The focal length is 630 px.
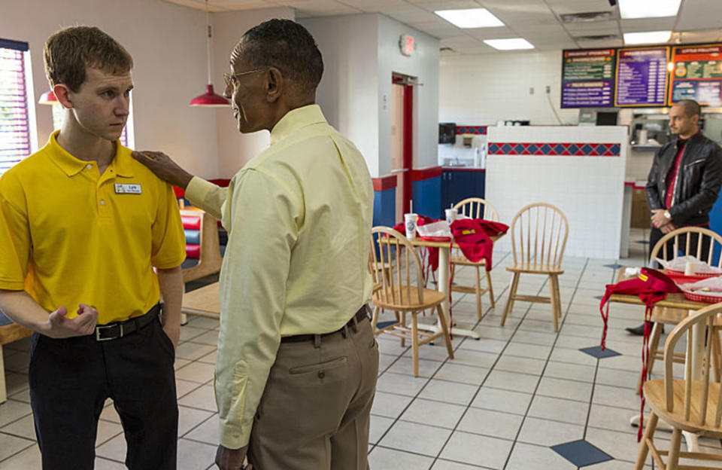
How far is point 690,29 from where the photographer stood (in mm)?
7883

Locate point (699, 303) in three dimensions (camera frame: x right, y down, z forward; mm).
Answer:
(1424, 286, 2631)

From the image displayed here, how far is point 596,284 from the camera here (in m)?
5.98

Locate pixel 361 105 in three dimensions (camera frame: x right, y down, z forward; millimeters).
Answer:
(4, -1385, 6719)

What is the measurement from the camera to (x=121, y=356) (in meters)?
1.58

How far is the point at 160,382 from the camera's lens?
167 cm

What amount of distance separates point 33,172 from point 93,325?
1.29 feet

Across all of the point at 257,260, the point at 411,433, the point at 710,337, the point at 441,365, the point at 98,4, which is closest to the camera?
the point at 257,260

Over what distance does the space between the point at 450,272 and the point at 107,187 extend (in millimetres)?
3654

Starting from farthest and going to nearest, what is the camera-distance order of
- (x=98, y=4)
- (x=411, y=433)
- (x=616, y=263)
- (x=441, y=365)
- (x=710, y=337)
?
(x=616, y=263), (x=98, y=4), (x=441, y=365), (x=411, y=433), (x=710, y=337)

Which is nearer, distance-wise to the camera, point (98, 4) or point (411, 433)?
point (411, 433)

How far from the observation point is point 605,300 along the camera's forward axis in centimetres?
284

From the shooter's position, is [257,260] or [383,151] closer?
[257,260]

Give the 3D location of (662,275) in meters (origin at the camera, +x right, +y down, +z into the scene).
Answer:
(1.36, 0.18, 2.82)

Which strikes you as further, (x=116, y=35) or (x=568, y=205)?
(x=568, y=205)

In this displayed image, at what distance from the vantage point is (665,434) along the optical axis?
305 centimetres

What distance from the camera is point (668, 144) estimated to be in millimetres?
4496

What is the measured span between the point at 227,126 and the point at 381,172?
5.77 ft

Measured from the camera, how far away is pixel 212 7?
248 inches

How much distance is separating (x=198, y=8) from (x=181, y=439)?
187 inches

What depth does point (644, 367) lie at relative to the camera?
286 cm

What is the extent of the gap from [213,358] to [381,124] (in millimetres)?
3570

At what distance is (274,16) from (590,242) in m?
4.27
